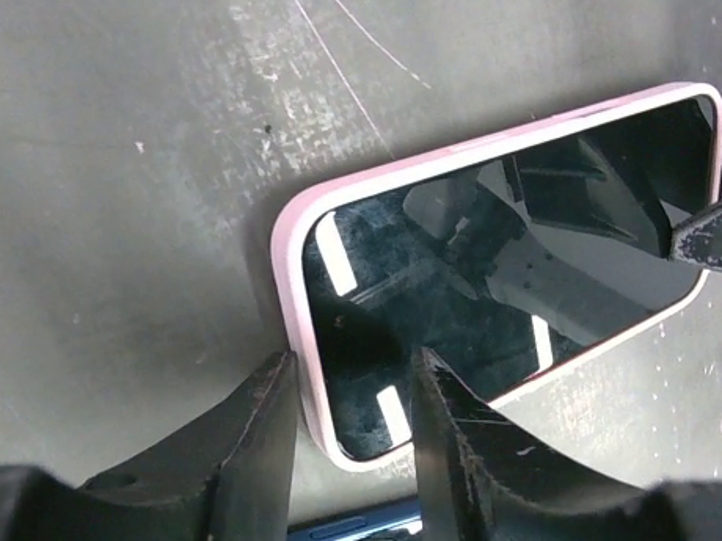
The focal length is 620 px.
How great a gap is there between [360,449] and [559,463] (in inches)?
3.30

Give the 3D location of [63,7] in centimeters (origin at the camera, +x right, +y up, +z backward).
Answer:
(-5.3, 4.7, -10.8)

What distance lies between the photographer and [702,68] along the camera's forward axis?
0.200 meters

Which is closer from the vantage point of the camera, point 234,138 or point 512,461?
point 512,461

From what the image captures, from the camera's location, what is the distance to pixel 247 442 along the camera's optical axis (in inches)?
3.46

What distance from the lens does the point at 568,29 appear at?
16.7 cm

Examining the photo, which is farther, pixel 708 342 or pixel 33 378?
pixel 708 342

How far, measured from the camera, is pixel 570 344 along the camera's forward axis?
19.0 cm

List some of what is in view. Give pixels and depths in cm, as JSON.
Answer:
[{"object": "phone", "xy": [496, 268], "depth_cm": 16.6}]

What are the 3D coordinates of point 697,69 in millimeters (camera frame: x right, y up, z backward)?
(108, 64, -199)

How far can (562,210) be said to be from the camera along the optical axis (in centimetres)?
17.3

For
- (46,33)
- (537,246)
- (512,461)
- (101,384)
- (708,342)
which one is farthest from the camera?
(708,342)

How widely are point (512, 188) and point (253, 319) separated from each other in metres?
0.074

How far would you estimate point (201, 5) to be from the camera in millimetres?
120

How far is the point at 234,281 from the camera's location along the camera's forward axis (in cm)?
13.9

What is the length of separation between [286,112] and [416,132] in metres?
0.035

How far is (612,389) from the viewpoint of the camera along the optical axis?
8.80 inches

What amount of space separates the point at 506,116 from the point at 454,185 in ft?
0.098
